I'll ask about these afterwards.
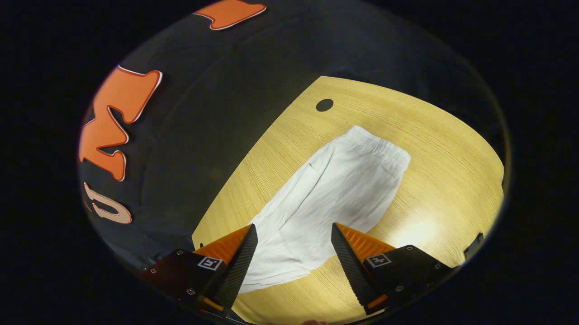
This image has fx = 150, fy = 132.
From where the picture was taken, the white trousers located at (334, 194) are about 27.2 centimeters away.
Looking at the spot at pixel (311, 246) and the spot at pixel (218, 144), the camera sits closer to the spot at pixel (311, 246).
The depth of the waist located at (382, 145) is 24.5 centimeters.
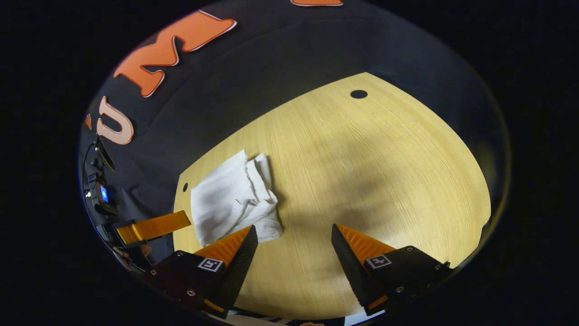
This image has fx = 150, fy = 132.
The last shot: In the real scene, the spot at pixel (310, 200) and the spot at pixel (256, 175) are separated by 13.8 centimeters, point to point.
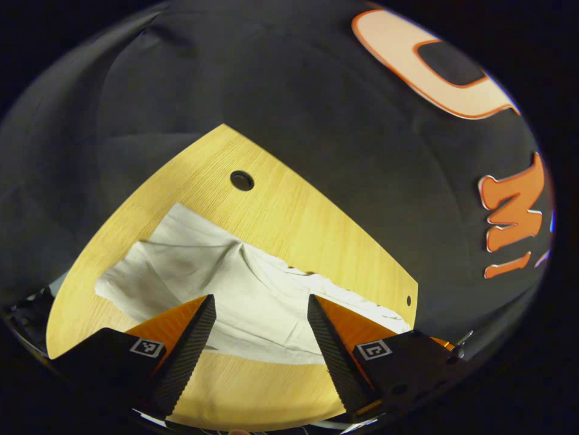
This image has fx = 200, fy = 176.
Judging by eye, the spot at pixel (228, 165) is 42.9 centimeters from the camera.
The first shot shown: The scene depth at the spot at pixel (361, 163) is 26.2 centimeters.
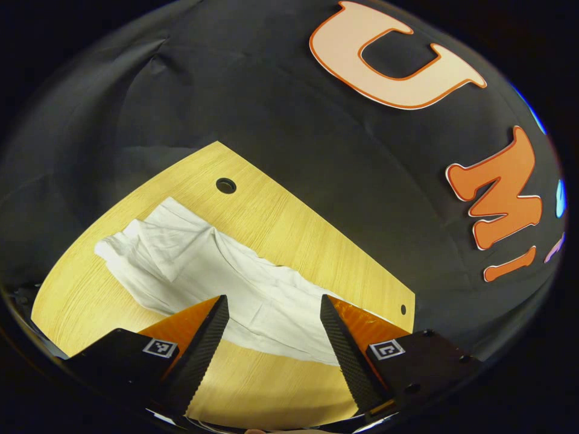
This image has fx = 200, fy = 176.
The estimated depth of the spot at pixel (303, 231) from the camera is 58.6 centimeters.
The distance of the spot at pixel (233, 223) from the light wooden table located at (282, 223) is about 14.7 centimeters.
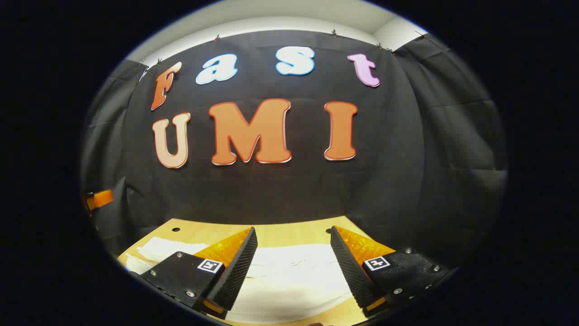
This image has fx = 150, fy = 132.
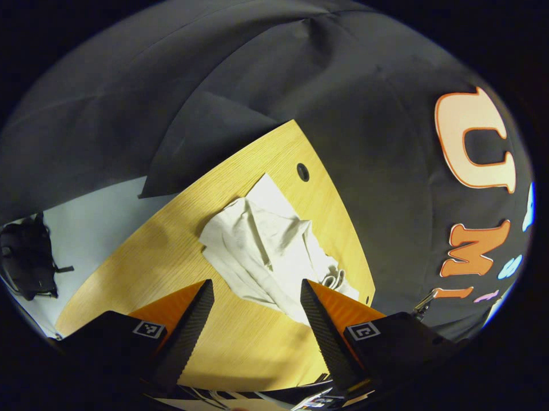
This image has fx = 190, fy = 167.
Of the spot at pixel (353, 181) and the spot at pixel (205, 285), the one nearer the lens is the spot at pixel (205, 285).
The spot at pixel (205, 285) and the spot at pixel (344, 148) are 45.8 centimeters apart.
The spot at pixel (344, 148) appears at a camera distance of 43.1 centimeters.
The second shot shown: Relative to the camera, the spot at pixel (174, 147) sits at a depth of 49.4 centimeters.
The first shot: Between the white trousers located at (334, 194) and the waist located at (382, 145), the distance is 14.8 centimeters.
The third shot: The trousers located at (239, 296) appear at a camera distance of 30.0 centimeters.
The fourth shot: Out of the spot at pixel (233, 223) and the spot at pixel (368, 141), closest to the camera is the spot at pixel (368, 141).
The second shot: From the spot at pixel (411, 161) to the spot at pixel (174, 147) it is 81.9 centimeters.
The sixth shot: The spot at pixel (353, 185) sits 48.6 centimeters from the camera.
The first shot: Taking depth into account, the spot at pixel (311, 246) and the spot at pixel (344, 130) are 30.6 centimeters apart.
